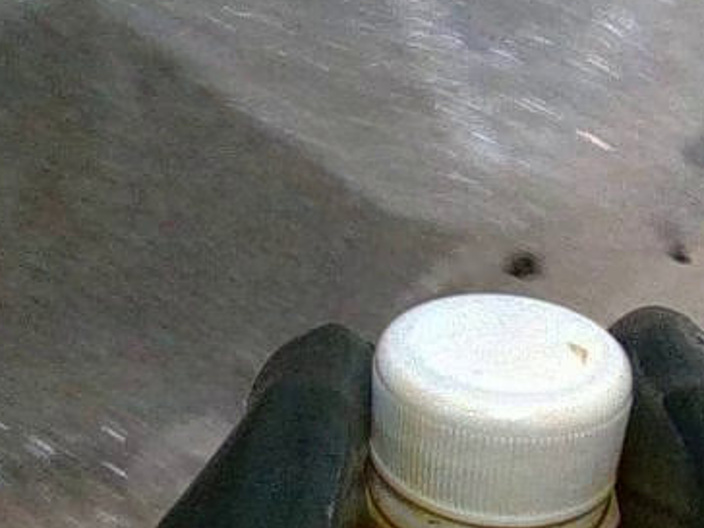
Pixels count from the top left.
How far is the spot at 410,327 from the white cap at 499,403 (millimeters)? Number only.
15
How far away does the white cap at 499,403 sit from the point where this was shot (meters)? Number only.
0.071
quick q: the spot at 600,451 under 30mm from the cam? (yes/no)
no
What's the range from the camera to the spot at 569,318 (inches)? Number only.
3.3
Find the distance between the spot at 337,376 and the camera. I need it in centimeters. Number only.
7.8
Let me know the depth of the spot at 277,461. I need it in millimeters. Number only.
65
